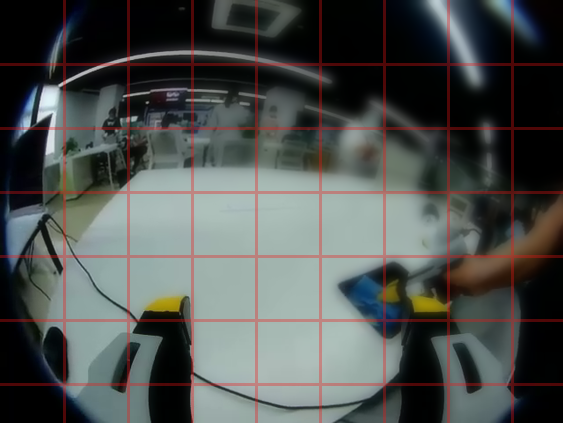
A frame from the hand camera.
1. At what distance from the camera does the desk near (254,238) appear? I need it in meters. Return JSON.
{"answer_m": 0.466}
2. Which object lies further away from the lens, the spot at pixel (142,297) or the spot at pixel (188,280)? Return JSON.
{"answer": "spot at pixel (188,280)"}
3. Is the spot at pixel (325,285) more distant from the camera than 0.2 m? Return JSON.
{"answer": true}
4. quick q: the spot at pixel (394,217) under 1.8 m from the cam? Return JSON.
{"answer": true}
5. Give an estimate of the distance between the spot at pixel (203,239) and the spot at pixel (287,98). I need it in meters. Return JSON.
{"answer_m": 6.324}
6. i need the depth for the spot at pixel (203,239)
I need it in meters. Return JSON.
{"answer_m": 0.419}
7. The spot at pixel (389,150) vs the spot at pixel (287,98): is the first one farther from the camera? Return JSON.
{"answer": false}
